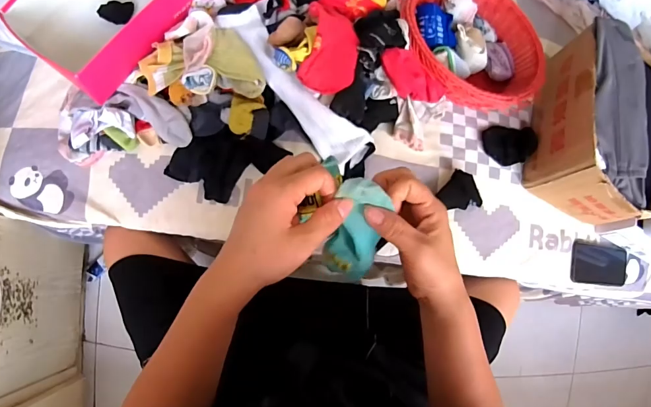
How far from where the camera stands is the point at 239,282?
31.6 centimetres

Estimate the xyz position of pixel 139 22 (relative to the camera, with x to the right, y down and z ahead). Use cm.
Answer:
(-25.3, -26.1, 48.8)

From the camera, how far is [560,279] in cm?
67.5

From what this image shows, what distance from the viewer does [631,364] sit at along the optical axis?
113.5 cm

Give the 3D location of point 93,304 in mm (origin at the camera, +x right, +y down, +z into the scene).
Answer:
(-633, 264, 957)

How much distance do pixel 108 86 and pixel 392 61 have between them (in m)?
0.425

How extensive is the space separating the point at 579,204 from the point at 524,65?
279mm

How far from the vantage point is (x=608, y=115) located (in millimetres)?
503

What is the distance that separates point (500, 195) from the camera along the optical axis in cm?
67.6

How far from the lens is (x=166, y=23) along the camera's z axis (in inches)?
21.40

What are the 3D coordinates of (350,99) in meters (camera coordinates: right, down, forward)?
(0.038, -0.155, 0.594)

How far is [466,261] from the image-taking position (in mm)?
653

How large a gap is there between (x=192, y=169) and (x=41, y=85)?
14.22 inches

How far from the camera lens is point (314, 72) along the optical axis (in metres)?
0.541

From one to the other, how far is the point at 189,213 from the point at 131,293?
16.4cm

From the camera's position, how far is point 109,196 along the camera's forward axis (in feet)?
1.931

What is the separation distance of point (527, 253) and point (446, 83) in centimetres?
32.8

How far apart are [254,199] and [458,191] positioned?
1.374 feet
